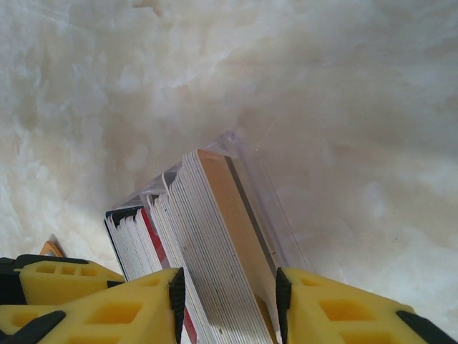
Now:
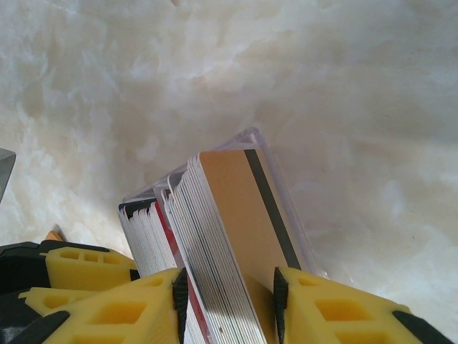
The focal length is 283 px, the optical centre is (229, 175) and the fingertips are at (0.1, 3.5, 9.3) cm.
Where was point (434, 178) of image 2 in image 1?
[413, 179]
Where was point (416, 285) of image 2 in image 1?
[400, 288]
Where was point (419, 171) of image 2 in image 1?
[398, 173]
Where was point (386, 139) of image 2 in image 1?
[365, 142]
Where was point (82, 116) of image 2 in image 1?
[74, 127]
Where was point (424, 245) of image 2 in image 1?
[406, 246]
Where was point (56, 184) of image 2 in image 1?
[51, 195]
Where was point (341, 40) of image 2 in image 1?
[317, 45]
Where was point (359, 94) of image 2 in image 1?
[337, 98]
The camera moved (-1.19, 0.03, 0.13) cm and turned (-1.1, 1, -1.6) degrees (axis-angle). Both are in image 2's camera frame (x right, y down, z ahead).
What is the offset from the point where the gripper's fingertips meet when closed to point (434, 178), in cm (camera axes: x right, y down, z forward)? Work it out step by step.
Same point in image 1: (413, 179)
Lens distortion: small
With the camera's turn undone = (413, 179) rotated by (1.1, -1, 1.6) degrees = (406, 179)
Parallax in x = 406 - 434 = -28 px
Pixels from centre = 406 - 229 = 177 px
Depth = (focal length × move right - pixels from centre × move ahead) / parallax = (283 × (-1.19) - 177 × 0.13) / (-28) = (-336.77 - 23.01) / (-28) = -359.78 / (-28) = 12.8 cm
Right of the camera ≈ 9.4 cm
Down from the camera ≈ 0.1 cm
Offset = (right, down, depth) - fingertips = (9.4, 0.1, 12.8) - (0.1, 3.5, 9.3) = (9.3, -3.4, 3.5) cm
Between the fingers? no
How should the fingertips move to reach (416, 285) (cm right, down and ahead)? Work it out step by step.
Same point in image 1: (400, 288)
Lens distortion: small
With the camera's turn undone = (400, 288) rotated by (1.1, -1, 1.6) degrees = (389, 285)
Parallax in x = 389 - 416 = -27 px
Pixels from centre = 389 - 229 = 160 px
Depth = (focal length × move right - pixels from centre × move ahead) / parallax = (283 × (-1.19) - 160 × 0.13) / (-27) = (-336.77 - 20.8) / (-27) = -357.57 / (-27) = 13.2 cm
Right of the camera ≈ 8.8 cm
Down from the camera ≈ 5.3 cm
Offset = (right, down, depth) - fingertips = (8.8, 5.3, 13.2) - (0.1, 3.5, 9.3) = (8.7, 1.8, 3.9) cm
Between the fingers? no
